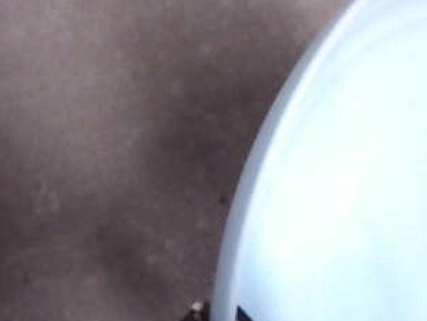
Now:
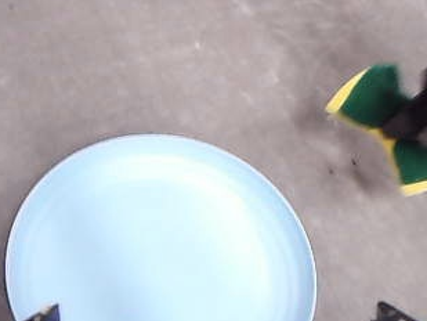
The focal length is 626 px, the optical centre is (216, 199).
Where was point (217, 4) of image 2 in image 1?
out of view
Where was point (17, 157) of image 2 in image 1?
[109, 80]
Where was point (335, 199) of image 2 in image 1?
out of view
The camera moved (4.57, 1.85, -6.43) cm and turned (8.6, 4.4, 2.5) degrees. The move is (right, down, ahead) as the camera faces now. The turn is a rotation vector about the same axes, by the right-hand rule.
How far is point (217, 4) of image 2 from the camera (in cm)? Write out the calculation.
Same point in image 1: out of view, so can't triangulate
Depth ≈ 59.0 cm
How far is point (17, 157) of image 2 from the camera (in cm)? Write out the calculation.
Same point in image 1: (109, 80)
Lens distortion: small
Without the rotation = (109, 80) rotated by (-8.6, -4.4, -2.5) degrees = (58, 180)
Disparity in x = 58 - 17 = 41 px
Pixels from centre = 58 - 216 = -158 px
Depth = (focal length * move right - pixels from centre * move ahead) / disparity = (626 * 4.57 - (-158) * (-6.43)) / 41 = (2860.82 - 1015.94) / 41 = 1844.88 / 41 = 45.0 cm
